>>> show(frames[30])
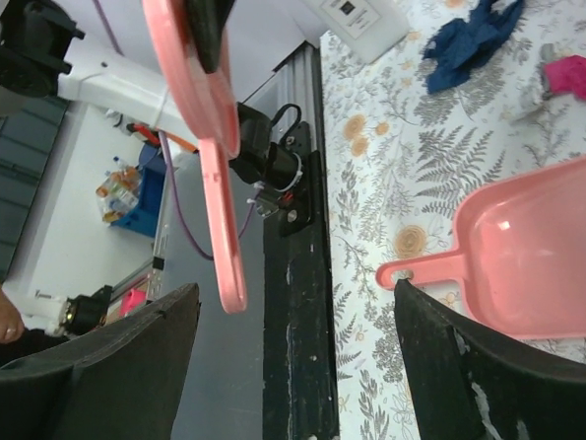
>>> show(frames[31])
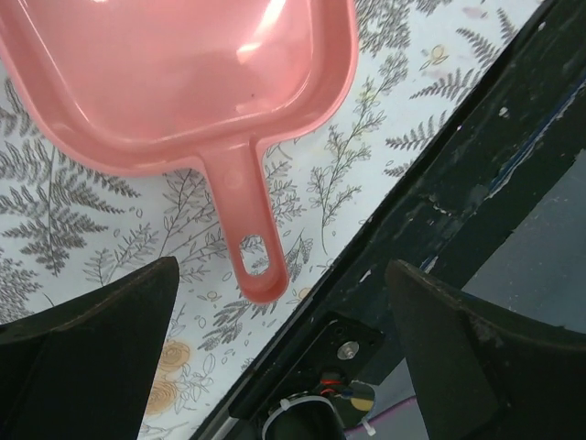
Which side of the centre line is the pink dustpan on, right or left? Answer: Left.
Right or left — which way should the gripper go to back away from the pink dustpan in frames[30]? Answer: Left.
